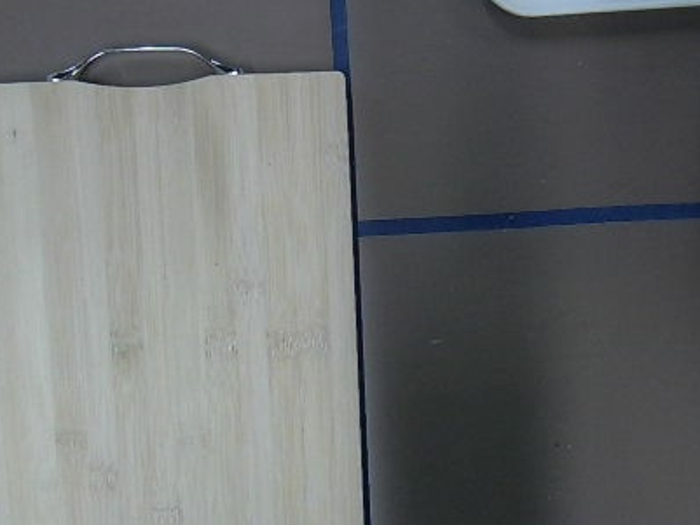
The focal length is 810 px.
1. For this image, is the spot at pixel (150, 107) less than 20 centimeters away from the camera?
No
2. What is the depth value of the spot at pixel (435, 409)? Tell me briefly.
Roughly 51.1 centimeters from the viewpoint.
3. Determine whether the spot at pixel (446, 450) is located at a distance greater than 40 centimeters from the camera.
Yes
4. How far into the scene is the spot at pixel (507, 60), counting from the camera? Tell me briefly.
Looks like 49.6 centimeters.
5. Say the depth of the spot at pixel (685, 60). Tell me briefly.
49.7 centimeters or so.
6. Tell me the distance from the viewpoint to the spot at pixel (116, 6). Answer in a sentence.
That's 48.9 centimeters.
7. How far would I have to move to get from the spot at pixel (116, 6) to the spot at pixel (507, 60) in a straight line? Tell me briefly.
Somewhere around 23.6 centimeters.
